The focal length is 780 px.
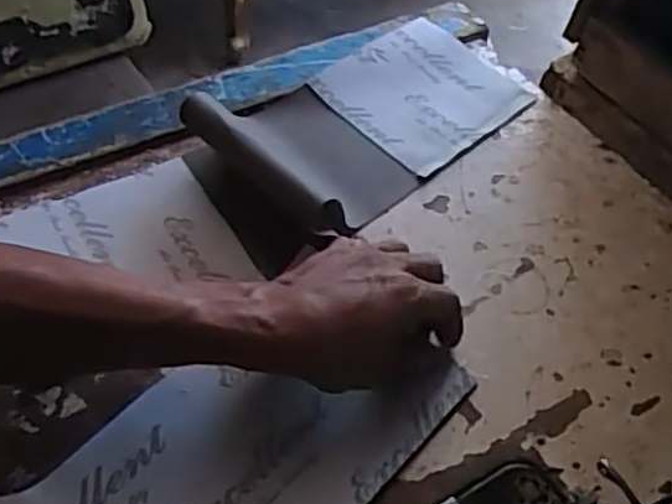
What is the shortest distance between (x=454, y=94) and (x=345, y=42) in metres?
0.11

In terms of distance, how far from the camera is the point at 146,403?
0.48 meters

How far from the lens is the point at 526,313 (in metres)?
0.55

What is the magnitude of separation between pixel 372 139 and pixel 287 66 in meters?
0.11

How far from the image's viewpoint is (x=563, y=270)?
0.58 m

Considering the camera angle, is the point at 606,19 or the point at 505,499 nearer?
the point at 505,499

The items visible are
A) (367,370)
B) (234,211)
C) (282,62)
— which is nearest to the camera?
(367,370)

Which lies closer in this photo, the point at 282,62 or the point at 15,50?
the point at 282,62

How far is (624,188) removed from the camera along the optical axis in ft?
2.08

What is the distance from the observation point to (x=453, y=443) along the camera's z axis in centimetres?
48.2

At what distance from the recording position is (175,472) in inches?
17.91

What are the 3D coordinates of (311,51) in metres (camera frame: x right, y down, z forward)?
(-0.022, -0.180, 0.698)

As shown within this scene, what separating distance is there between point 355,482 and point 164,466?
11.0 centimetres

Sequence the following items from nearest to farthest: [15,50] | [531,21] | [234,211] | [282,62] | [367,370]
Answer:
[367,370] → [234,211] → [282,62] → [15,50] → [531,21]

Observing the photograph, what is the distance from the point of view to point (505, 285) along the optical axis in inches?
22.14

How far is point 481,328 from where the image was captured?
53.6 cm

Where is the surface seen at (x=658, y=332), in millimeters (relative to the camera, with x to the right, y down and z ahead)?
(224, 56, 546)

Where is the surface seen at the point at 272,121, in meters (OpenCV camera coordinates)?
(-0.053, -0.109, 0.652)

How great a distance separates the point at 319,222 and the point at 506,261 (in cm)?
15.1

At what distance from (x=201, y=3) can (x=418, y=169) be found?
4.558 feet

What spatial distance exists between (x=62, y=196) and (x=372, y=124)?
253mm

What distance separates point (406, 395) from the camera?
491 mm

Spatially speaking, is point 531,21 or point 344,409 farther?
point 531,21
